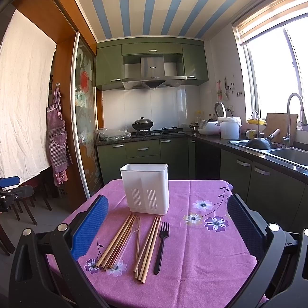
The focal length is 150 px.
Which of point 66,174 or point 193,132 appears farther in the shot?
point 193,132

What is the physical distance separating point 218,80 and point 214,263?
2246 millimetres

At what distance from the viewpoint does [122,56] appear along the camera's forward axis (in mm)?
1809

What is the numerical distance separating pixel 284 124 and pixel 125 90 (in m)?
2.290

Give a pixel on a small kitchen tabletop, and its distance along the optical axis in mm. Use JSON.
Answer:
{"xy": [210, 256], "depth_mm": 256}

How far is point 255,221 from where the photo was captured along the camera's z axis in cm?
6.5

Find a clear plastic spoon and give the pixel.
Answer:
(137, 228)

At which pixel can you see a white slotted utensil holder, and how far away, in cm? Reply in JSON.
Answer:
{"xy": [147, 188], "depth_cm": 42.9}

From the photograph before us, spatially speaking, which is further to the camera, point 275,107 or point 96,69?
point 96,69

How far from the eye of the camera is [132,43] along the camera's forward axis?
1758 millimetres

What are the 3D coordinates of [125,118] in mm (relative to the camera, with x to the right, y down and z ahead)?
(-485, -586, 2383)

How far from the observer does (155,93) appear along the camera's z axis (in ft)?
7.726

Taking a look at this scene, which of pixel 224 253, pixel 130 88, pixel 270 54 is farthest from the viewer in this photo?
pixel 130 88

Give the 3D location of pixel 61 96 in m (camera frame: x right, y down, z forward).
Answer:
(-0.987, -0.611, 1.231)

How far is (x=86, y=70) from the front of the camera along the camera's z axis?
158.0 centimetres

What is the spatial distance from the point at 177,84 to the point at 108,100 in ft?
3.883

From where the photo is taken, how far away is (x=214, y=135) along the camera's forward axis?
63.72 inches

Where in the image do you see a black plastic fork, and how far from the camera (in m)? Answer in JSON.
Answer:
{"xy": [161, 246], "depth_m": 0.309}

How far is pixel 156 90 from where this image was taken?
2345 mm

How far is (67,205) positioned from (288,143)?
2.622 m

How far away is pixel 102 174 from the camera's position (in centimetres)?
200.8
